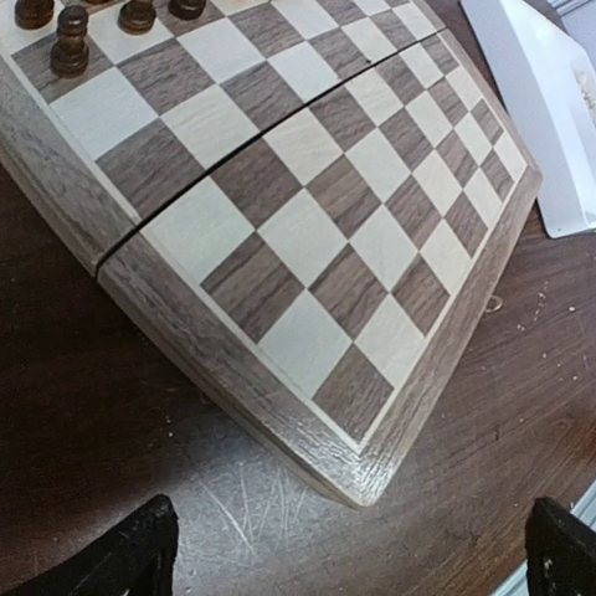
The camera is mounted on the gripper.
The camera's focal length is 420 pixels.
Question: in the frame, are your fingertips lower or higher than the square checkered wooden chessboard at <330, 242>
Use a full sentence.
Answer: The fingertips are lower in the frame.

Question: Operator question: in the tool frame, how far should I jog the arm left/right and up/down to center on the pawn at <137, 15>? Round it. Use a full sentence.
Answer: The alignment correction needed for the pawn at <137, 15> in the gripper frame is 8 centimeters to the left and 14 centimeters up.

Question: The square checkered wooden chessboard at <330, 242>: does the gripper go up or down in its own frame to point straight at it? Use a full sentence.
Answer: In the tool frame, the vertical direction toward the square checkered wooden chessboard at <330, 242> is up.

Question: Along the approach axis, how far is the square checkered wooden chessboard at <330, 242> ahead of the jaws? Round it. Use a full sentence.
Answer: The remaining forward travel before the fingers are even with the square checkered wooden chessboard at <330, 242> is 10 centimeters.

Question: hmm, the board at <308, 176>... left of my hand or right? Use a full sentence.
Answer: For alignment with the board at <308, 176>, the direction of travel is left.

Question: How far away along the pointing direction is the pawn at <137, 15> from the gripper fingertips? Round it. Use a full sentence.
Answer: The approach depth from the fingertips to the pawn at <137, 15> is about 9 centimeters.

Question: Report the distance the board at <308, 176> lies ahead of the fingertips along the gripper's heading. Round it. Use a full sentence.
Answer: Only counting the approach direction, the board at <308, 176> is forward of the fingertip plane by 11 centimeters.

